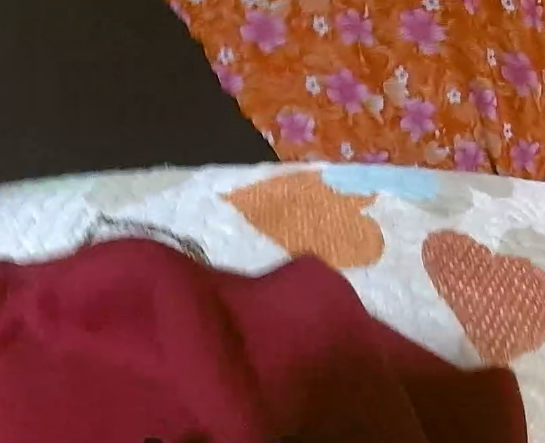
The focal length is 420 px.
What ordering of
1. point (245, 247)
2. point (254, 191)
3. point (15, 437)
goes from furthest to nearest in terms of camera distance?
point (254, 191), point (245, 247), point (15, 437)

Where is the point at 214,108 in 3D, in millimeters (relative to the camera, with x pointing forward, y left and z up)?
(324, 43, 92)

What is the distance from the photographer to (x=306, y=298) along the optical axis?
155 mm

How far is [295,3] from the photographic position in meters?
0.271

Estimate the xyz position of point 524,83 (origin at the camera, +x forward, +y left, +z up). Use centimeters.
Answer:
(27.4, -19.6, 12.3)

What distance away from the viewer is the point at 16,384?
0.136 metres

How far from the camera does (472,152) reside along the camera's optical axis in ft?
1.061

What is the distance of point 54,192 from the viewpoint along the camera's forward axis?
30.7cm

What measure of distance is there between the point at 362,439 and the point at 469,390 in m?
0.053

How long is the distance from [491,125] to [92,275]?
0.308 m

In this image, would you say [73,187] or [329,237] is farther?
[73,187]

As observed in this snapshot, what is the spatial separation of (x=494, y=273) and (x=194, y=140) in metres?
0.244

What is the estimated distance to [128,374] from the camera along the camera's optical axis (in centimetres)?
14.0

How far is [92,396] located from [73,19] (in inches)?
11.33

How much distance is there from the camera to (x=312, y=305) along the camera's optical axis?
0.152 metres

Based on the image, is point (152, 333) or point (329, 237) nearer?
point (152, 333)

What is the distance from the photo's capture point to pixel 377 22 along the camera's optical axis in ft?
0.890

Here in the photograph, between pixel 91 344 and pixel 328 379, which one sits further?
pixel 91 344

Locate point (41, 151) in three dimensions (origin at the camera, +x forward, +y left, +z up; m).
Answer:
(0.343, 0.206, 0.077)

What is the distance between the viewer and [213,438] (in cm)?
11.4

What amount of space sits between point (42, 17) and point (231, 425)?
33.3 centimetres

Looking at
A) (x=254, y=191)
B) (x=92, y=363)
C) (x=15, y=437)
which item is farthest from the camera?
(x=254, y=191)

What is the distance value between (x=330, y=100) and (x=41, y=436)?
29.2cm
